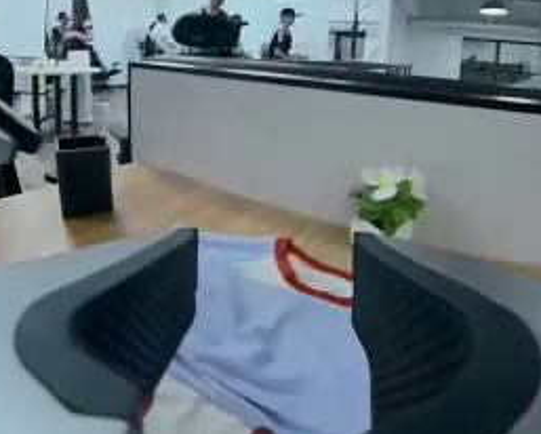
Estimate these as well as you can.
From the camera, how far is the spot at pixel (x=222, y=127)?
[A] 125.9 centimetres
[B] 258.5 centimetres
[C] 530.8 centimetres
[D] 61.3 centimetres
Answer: [D] 61.3 centimetres
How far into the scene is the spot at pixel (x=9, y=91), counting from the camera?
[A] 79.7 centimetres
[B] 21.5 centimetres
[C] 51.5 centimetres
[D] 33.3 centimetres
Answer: [A] 79.7 centimetres
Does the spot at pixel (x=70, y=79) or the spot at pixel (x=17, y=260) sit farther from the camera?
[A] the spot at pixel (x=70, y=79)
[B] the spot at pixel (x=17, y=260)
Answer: [A] the spot at pixel (x=70, y=79)
